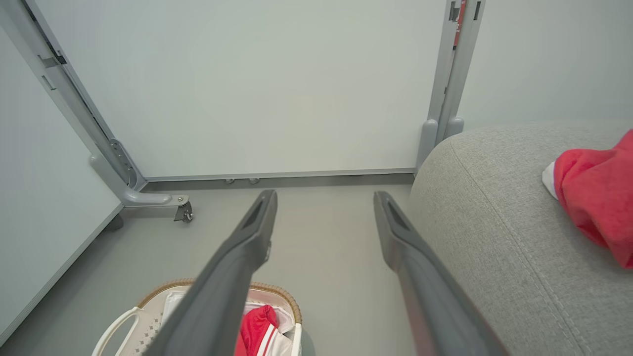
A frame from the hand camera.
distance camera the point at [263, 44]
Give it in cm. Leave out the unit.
57
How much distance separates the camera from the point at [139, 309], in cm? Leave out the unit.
40
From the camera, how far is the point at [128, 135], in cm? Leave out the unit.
75
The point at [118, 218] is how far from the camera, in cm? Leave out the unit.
77
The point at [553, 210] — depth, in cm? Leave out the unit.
24
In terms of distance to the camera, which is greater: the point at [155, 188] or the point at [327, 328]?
point at [155, 188]
